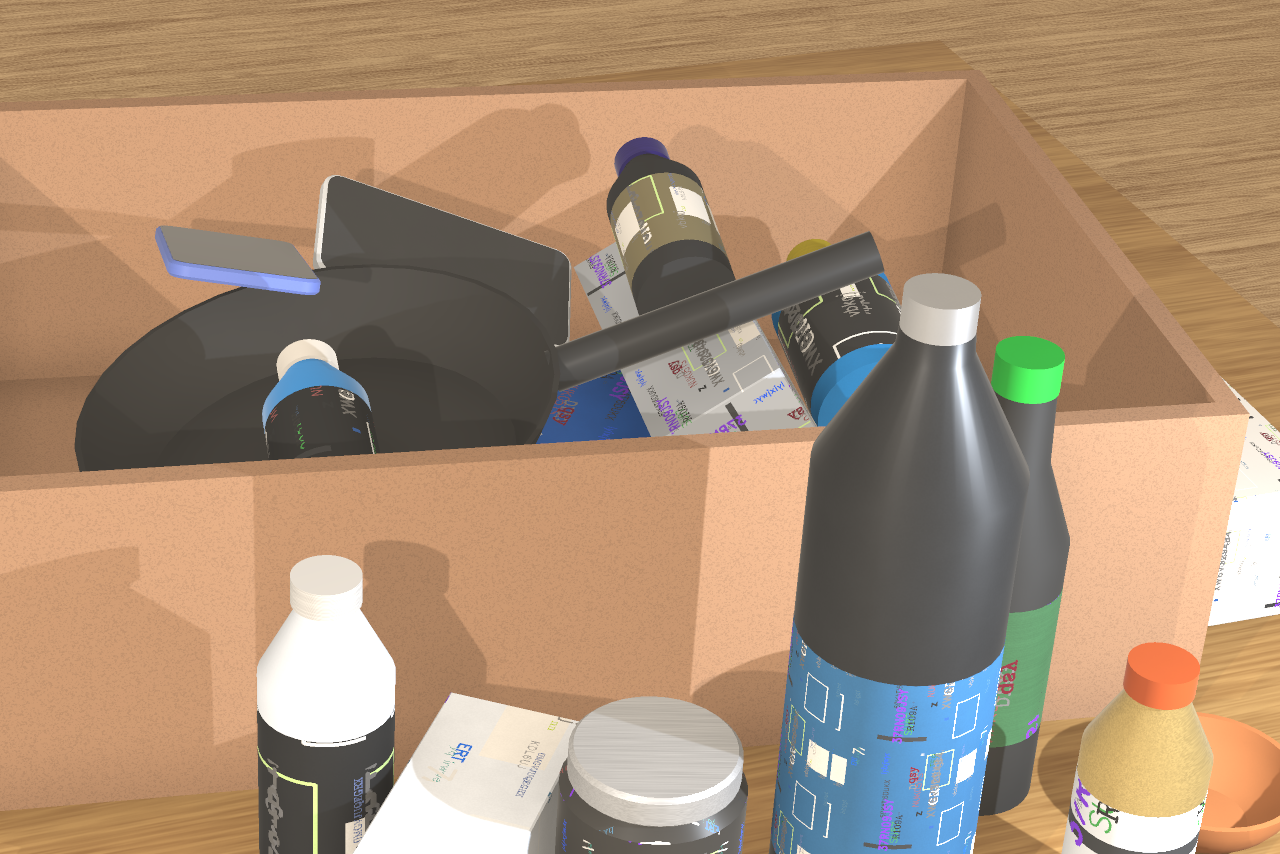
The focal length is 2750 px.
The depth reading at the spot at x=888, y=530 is one hundred seven centimetres.
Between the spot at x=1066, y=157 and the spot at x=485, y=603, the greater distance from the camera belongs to the spot at x=1066, y=157.
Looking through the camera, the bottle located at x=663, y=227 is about one hundred forty centimetres away.
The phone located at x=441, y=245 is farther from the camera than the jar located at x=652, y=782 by thirty-seven centimetres.
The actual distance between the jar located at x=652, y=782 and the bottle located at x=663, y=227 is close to thirty-seven centimetres.
